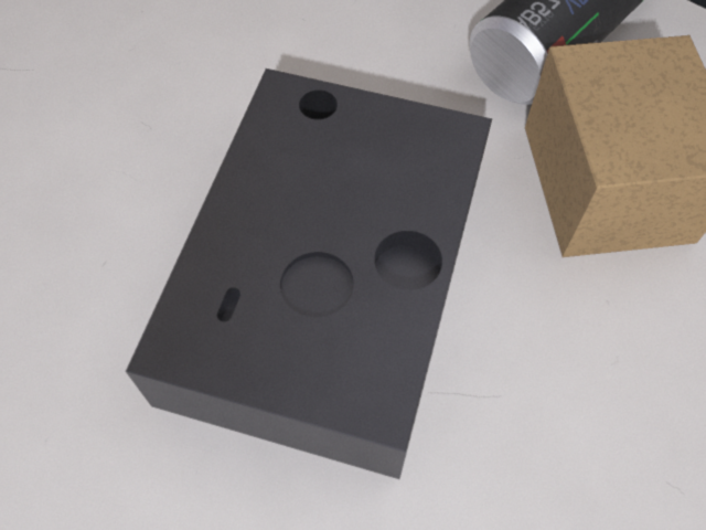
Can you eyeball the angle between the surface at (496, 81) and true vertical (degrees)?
0°

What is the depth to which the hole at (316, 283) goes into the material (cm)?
0.4 cm

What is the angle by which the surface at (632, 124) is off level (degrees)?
0°

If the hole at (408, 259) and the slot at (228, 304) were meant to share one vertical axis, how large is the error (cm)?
7.8 cm

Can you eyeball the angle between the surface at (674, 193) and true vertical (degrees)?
0°

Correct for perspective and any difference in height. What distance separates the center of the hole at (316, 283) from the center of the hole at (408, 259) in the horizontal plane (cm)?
4.0 cm

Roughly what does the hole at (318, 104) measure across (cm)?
1.9 cm

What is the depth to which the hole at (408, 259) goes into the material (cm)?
1.3 cm

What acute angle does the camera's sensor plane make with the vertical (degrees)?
61°

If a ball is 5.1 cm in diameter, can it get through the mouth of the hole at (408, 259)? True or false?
false

